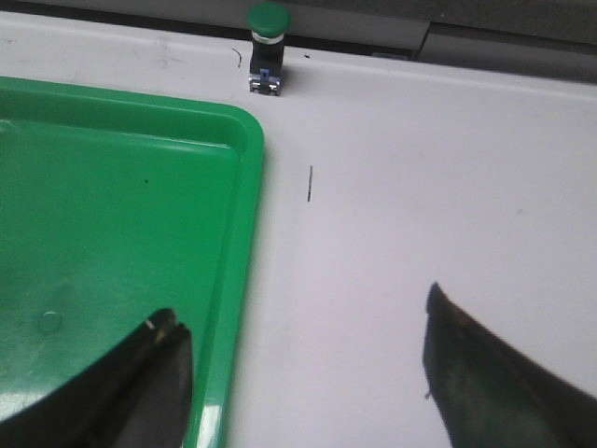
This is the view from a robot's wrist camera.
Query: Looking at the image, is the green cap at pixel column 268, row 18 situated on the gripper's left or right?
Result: left
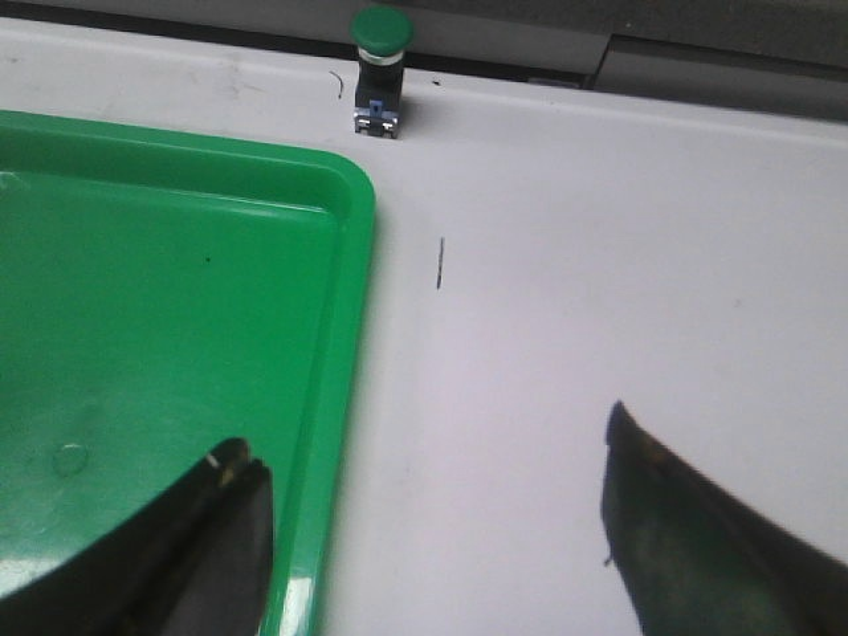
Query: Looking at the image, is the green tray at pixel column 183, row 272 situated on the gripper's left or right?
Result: left
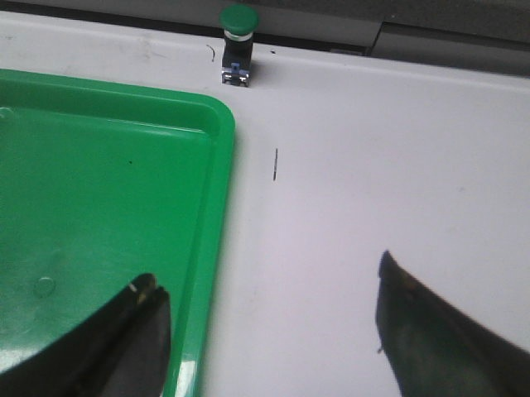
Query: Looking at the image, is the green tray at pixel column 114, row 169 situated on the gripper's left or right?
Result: left
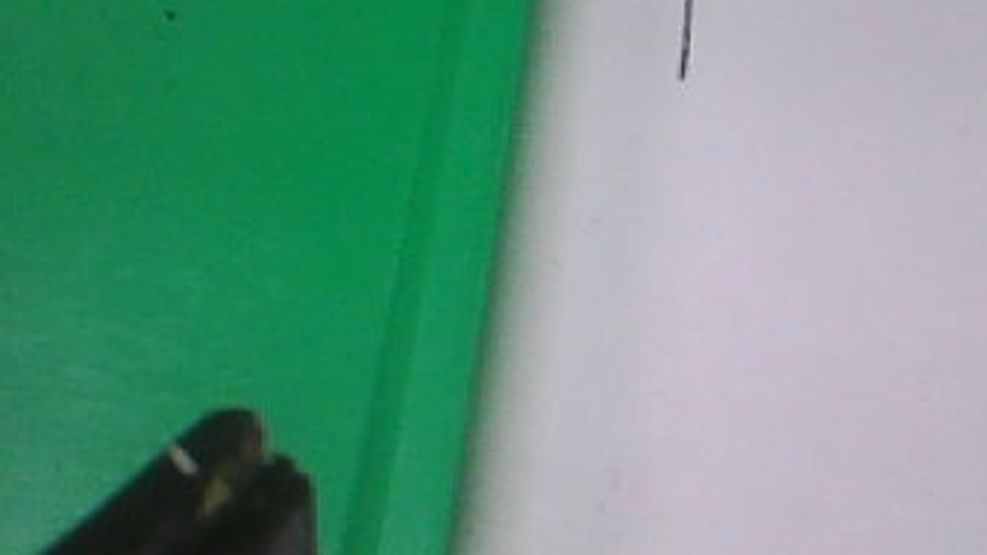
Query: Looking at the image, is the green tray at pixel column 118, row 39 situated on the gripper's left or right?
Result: left
